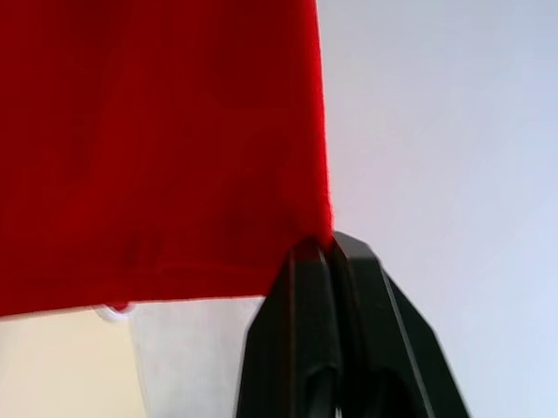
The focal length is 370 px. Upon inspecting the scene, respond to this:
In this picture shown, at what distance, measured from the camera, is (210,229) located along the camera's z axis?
4.08 inches

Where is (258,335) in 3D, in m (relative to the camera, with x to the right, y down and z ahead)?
(-0.004, 0.022, 0.064)

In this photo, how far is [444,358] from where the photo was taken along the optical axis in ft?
0.20

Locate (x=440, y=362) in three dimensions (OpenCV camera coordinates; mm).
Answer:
(27, 26, 61)

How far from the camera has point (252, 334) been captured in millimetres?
64

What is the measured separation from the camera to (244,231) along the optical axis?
0.326 ft

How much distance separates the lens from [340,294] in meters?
0.07

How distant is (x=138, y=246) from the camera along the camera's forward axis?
0.11 meters

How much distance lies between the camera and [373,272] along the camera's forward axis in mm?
71

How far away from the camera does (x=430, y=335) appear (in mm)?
63

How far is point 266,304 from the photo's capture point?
0.225ft

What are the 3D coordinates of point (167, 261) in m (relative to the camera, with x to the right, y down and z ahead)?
(-0.032, 0.015, 0.105)
